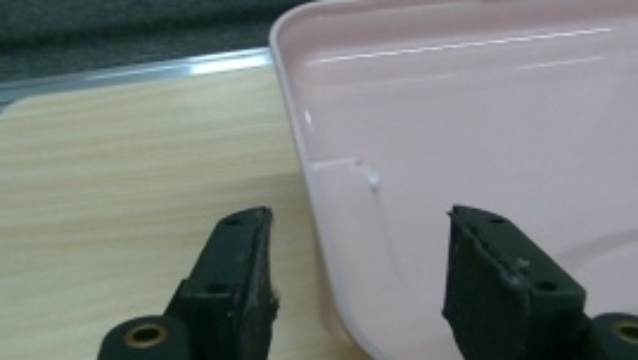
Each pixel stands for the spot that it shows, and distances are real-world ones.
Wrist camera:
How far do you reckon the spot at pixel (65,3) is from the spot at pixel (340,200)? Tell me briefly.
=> roughly 1329mm
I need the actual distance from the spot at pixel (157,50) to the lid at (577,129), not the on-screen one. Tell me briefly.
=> Straight line: 1120mm.
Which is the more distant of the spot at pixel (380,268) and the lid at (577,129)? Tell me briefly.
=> Farther: the lid at (577,129)
